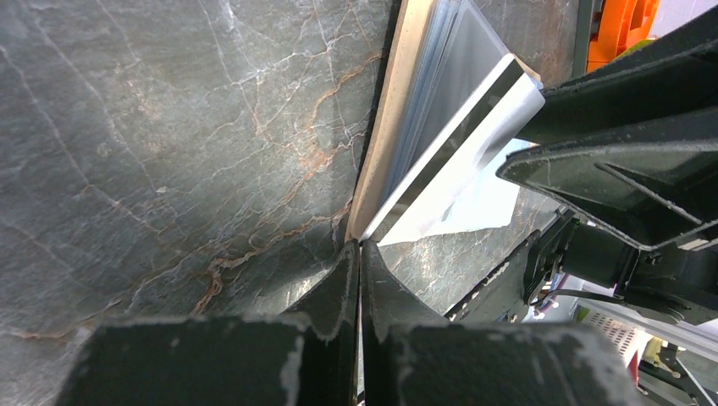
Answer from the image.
- what depth is the spot at (532, 216) at
- 33.4 cm
- What's the z-distance of the spot at (196, 139) from the camera?
- 9.3 cm
- how far is the spot at (32, 228) from the spot at (647, 141) in real life
- 17.7 cm
- Distance from the spot at (196, 139) to the spot at (218, 274)?
- 4.1 cm
- please estimate depth for the spot at (218, 274)
- 10.9 cm
- Depth to the spot at (424, 178), please.
- 14.7 cm
- The spot at (529, 301) vs the spot at (647, 141): how much deeper into the scene is the first?
- 26.4 cm
